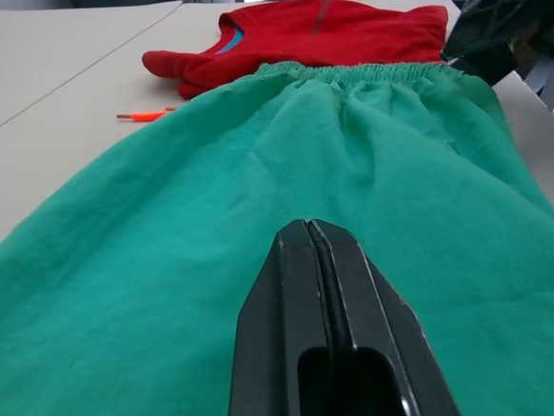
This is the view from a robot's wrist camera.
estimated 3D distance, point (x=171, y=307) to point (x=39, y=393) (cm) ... 3.6
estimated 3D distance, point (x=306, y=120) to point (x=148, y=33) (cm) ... 42.5
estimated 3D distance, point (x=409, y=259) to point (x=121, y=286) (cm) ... 8.4
